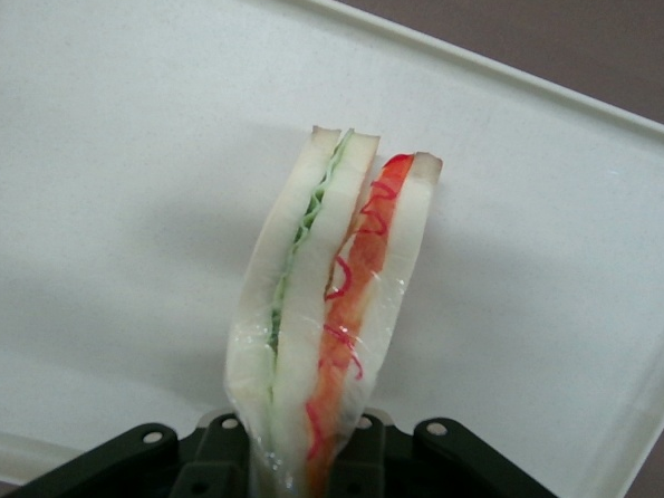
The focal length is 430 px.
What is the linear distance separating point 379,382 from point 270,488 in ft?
0.437

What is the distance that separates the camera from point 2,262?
0.671 feet

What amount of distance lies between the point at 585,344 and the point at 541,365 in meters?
0.024

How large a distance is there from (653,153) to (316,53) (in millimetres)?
162

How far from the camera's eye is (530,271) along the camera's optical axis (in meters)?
0.212

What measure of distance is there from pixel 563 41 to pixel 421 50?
2.46 inches

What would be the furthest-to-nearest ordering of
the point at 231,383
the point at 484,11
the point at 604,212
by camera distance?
the point at 604,212
the point at 484,11
the point at 231,383

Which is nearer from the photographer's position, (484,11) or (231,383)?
(231,383)

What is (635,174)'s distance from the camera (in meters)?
0.202

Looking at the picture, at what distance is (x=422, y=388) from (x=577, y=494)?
11.4 cm

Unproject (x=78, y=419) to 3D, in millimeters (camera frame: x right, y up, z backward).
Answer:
(-133, -89, -225)

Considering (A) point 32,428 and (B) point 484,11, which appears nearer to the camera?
(B) point 484,11

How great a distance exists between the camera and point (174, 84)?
18.8 centimetres

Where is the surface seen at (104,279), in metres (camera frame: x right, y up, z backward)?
(-0.110, -0.015, -0.208)

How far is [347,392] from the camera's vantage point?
109 millimetres

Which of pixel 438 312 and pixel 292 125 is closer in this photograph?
pixel 292 125

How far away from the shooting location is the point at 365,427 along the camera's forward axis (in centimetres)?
11.4

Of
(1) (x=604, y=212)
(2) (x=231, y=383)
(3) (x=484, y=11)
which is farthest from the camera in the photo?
(1) (x=604, y=212)

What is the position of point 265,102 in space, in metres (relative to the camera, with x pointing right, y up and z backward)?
(-0.030, 0.065, -0.191)

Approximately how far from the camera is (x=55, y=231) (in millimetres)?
202

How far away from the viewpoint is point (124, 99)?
0.622 feet

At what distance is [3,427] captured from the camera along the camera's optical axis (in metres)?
0.225

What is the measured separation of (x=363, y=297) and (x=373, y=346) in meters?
0.014
